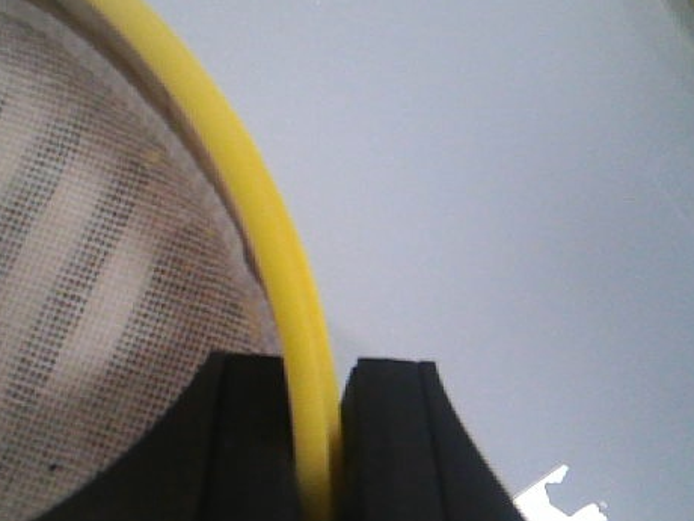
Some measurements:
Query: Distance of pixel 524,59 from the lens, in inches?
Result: Roughly 11.1 in from the viewpoint.
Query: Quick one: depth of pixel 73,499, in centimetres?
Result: About 7.7 cm.
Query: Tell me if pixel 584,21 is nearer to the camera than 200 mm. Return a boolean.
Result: false
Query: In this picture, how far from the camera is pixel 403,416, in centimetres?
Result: Approximately 9.9 cm.
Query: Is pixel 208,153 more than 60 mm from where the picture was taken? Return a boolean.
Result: true
